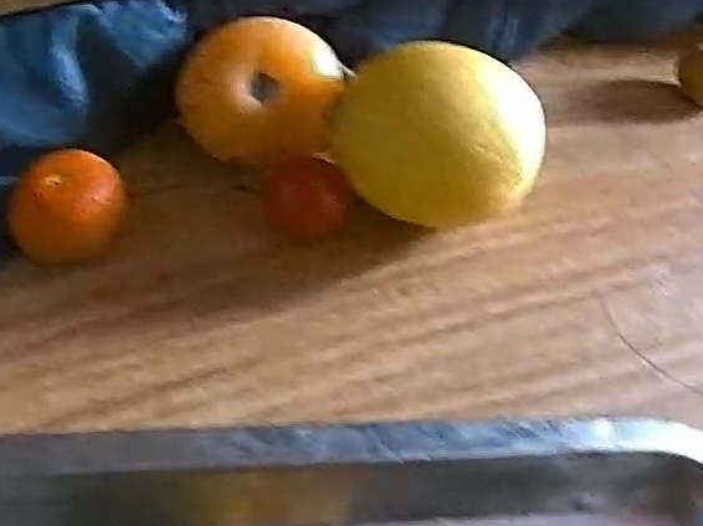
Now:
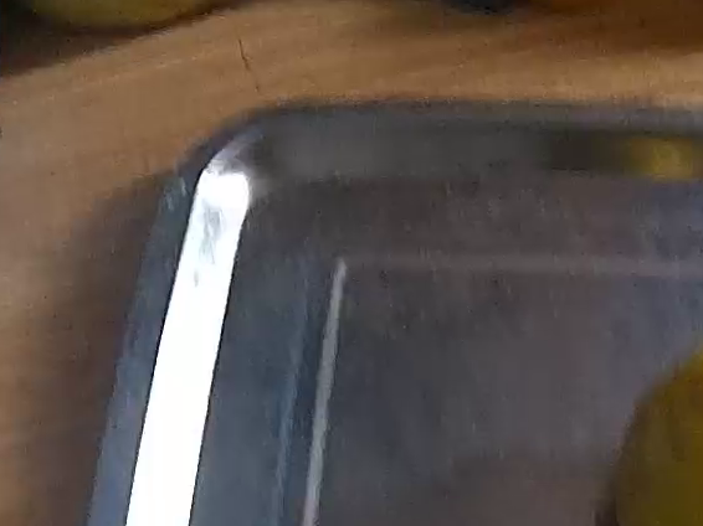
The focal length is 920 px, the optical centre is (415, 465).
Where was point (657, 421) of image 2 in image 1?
out of view
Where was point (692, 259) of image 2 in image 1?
out of view
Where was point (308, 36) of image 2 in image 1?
out of view
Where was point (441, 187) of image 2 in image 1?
out of view
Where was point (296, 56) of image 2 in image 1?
out of view
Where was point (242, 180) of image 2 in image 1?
out of view
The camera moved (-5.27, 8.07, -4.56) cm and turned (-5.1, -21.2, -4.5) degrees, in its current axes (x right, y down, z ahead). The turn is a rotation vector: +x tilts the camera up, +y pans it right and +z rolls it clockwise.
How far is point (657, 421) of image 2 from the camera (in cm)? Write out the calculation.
In image 1: out of view, so can't triangulate
Depth ≈ 19.4 cm
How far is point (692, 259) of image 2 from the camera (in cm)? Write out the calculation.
In image 1: out of view, so can't triangulate
Depth ≈ 25.1 cm
